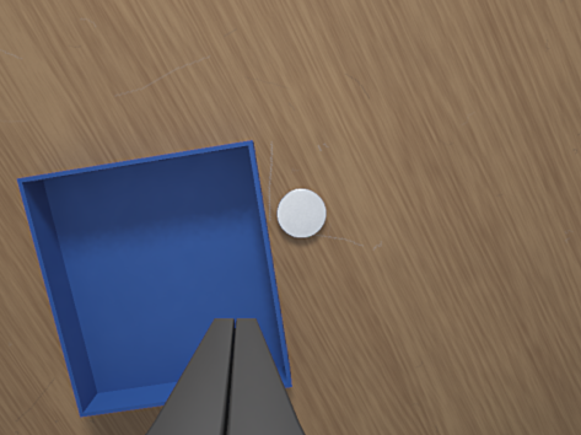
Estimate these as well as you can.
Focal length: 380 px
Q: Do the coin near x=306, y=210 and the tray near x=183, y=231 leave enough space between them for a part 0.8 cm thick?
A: No.
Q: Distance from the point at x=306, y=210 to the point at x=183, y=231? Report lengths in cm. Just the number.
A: 5.3
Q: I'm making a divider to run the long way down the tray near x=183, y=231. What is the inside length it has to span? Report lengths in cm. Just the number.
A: 9.9
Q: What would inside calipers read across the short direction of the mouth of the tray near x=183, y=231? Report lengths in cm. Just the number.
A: 8.8
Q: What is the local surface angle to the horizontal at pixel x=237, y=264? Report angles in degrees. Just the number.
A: 0
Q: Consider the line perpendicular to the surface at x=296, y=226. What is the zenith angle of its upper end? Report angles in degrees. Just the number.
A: 0
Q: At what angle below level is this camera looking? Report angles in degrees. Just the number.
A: 81
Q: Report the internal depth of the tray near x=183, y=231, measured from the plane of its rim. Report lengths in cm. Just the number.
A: 1.4
